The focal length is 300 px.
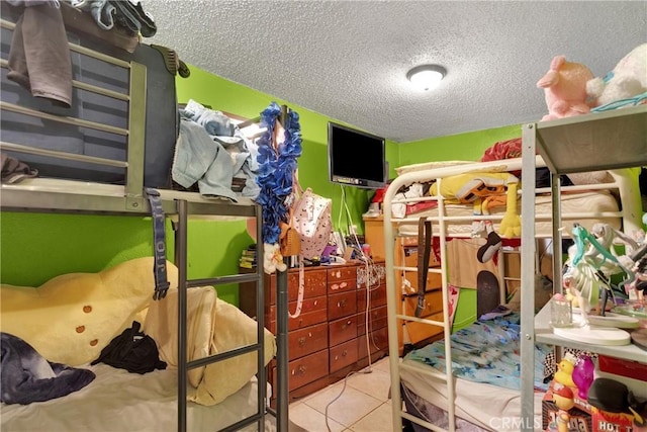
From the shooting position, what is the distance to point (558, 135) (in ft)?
3.03

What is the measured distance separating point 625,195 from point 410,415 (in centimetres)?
162

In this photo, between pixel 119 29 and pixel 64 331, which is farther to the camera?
pixel 64 331

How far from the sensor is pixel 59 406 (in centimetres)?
120

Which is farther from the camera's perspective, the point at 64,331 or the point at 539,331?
the point at 64,331

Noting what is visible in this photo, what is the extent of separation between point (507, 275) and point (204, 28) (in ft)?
12.2

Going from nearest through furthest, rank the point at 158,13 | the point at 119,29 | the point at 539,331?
the point at 539,331
the point at 119,29
the point at 158,13

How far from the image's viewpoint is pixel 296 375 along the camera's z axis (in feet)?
8.19

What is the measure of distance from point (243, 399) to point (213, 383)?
181mm

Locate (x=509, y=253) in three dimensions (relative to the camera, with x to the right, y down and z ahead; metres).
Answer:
(2.06, 0.42, 3.35)

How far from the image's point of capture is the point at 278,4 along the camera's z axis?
170 centimetres

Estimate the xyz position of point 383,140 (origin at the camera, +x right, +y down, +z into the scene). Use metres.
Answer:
(0.70, -0.88, 3.50)

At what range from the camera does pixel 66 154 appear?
943 mm

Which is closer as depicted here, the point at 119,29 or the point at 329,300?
the point at 119,29

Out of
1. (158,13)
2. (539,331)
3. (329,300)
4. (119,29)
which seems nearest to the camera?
(539,331)

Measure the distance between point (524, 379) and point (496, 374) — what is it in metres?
1.07

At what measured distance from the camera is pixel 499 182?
1665 millimetres

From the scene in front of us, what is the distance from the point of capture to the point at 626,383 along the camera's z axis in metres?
0.86

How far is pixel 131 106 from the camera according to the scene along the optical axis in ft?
3.49

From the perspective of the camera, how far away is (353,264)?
3.03 meters

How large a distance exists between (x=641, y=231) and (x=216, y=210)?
172 cm

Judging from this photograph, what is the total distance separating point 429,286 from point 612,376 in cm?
271

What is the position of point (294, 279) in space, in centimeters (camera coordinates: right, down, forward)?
(-25, 55, 259)
